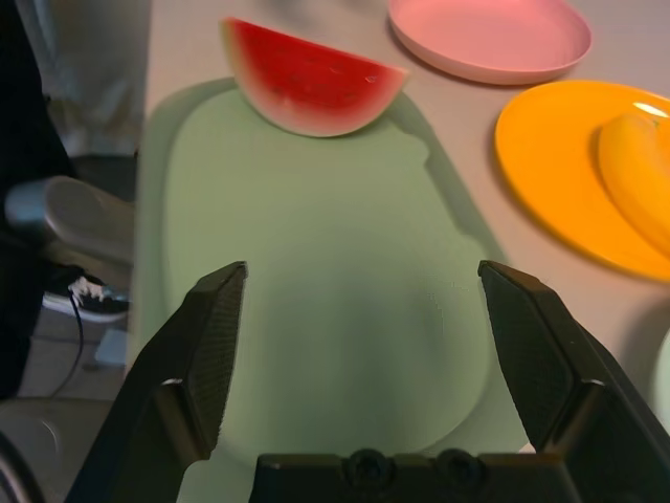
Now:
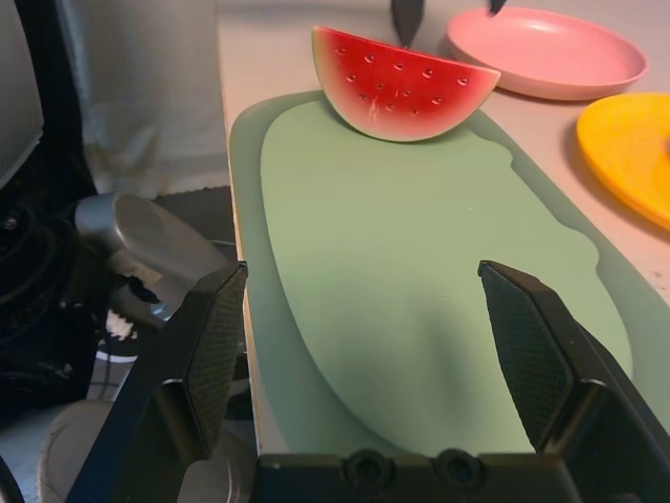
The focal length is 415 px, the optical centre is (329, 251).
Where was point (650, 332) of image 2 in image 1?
hidden
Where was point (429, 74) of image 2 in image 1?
[338, 71]
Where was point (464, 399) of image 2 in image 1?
[321, 414]
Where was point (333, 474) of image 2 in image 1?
on the gripper
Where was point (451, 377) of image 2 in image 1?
[313, 393]
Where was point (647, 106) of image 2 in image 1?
[577, 96]
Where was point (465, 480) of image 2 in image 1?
on the gripper
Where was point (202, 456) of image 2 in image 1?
on the gripper
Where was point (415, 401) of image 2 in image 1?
[274, 416]
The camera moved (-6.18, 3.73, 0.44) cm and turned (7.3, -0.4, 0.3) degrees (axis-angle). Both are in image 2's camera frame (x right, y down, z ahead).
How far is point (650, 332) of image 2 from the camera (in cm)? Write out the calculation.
Match in image 1: hidden, so can't triangulate
Estimated depth: about 20.6 cm
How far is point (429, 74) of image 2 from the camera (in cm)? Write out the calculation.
Match in image 1: (338, 71)
Lens distortion: small
Corrected for the turn = (338, 71) rotated by (-7.3, 0.4, -0.3) degrees = (340, 131)
Shift in x = 340 - 429 = -89 px
Pixels from centre = 340 - 329 = 11 px
Depth = (focal length * move right - pixels from centre * move ahead) / shift = (415 * (-6.18) - 11 * 0.44) / (-89) = (-2564.7 - 4.84) / (-89) = -2569.54 / (-89) = 28.9 cm
